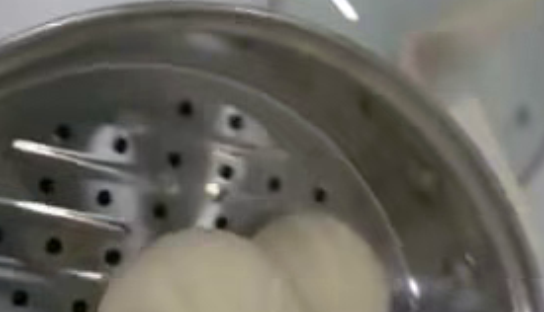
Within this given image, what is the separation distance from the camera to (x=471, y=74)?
559 millimetres

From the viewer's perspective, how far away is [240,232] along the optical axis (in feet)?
0.960

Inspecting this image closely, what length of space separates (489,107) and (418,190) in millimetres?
288

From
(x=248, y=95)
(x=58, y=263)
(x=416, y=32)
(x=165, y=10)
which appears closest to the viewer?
(x=165, y=10)

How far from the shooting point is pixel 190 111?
0.285 metres

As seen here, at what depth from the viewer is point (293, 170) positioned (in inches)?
12.11

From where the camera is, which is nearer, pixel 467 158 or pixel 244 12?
pixel 244 12

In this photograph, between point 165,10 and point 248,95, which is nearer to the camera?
point 165,10

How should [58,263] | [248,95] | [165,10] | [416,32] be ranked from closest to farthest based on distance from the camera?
1. [165,10]
2. [58,263]
3. [248,95]
4. [416,32]

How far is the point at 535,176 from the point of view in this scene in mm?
584

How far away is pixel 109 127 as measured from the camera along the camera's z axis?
0.265 metres

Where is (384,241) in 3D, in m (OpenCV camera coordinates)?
(0.054, 0.043, 0.328)

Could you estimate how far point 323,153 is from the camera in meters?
0.316

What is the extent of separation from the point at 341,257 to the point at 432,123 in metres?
0.064

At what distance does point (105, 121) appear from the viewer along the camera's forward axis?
264 mm

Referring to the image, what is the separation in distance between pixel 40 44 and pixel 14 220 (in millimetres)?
88

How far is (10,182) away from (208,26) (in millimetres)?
99

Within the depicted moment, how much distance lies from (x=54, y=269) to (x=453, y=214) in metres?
0.169

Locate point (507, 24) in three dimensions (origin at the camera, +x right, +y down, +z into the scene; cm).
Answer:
(16.0, -8.9, 48.7)

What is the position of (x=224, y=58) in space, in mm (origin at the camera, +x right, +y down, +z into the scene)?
(-21, -41, 278)

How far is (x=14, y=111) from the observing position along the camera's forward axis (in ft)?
0.802

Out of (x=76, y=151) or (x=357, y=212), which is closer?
(x=76, y=151)

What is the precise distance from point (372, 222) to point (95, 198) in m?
0.138
